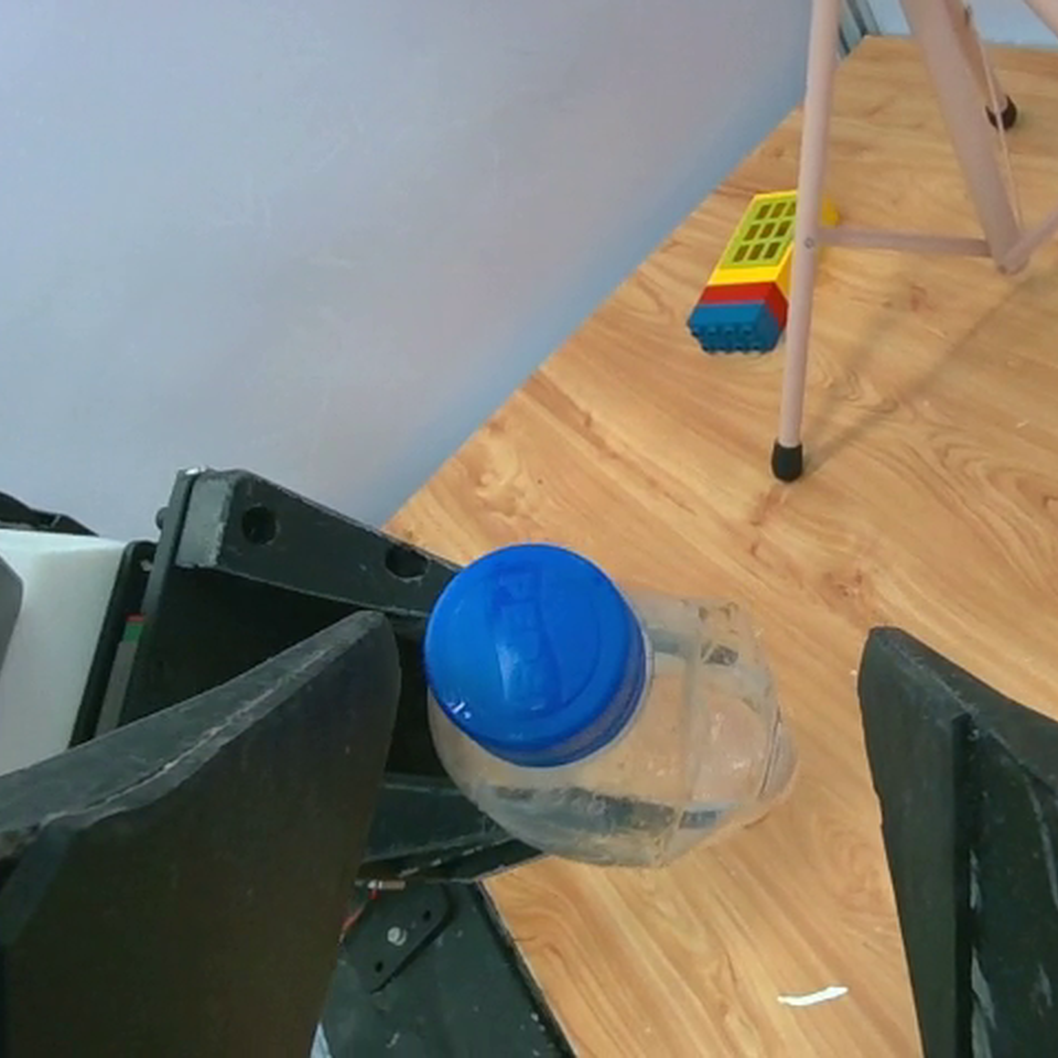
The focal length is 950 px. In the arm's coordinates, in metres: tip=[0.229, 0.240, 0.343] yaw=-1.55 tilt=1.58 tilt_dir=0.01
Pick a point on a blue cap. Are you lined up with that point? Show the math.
Blue cap: pixel (532, 629)
Where the gripper would land if lowered straight down: (676, 686)
Offset right in the picture ≈ 0.001 m
Offset up in the picture ≈ -0.013 m, ignoring height (the point only appears above the landing spot because of the viewpoint)
Picture right, in the arm's axes = (cos(yaw), sin(yaw)) = (cos(-1.55), sin(-1.55)) = (0.021, -1.000)
Picture up, in the arm's axes = (-sin(yaw), cos(yaw)) = (1.000, 0.021)
Move = offset right × picture right + offset up × picture up = 0.001 × (0.021, -1.000) + (-0.013) × (1.000, 0.021) = (-0.013, -0.001) m
Goal = tip + move = (0.229, 0.240) + (-0.013, -0.001) = (0.216, 0.239) m
Distance to move = √((-0.013)² + (-0.001)²) = 0.013 m
Lined up (within 0.02 m)? 0.013 < 0.02, so yes
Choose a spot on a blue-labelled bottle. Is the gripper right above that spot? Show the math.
Blue-labelled bottle: pixel (611, 737)
Where the gripper would land if lowered straight down: (676, 686)
Offset right in the picture ≈ 0.001 m
Offset up in the picture ≈ -0.020 m
Picture right, in the arm's axes = (cos(yaw), sin(yaw)) = (cos(-1.55), sin(-1.55)) = (0.021, -1.000)
Picture up, in the arm's axes = (-sin(yaw), cos(yaw)) = (1.000, 0.021)
Move = offset right × picture right + offset up × picture up = 0.001 × (0.021, -1.000) + (-0.020) × (1.000, 0.021) = (-0.020, -0.001) m
Goal = tip + move = (0.229, 0.240) + (-0.020, -0.001) = (0.209, 0.239) m
Distance to move = √((-0.020)² + (-0.001)²) = 0.02002 m
Lined up (within 0.02 m)? 0.02002 ≥ 0.02, so no
